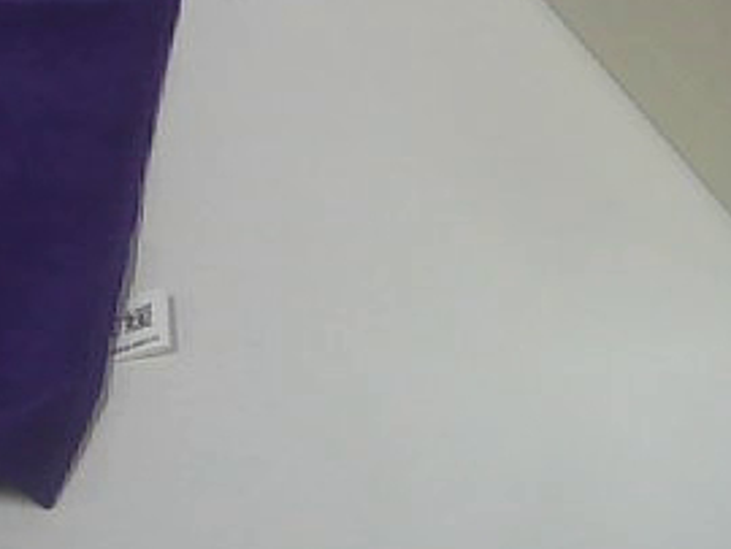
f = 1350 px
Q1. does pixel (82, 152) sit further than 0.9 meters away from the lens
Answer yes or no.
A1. no

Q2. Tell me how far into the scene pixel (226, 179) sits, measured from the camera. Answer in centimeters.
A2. around 49.1 centimeters

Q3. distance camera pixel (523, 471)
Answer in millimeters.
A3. around 405 millimeters

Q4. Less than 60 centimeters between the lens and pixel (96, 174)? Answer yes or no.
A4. yes

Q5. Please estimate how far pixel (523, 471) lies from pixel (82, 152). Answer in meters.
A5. around 0.199 meters

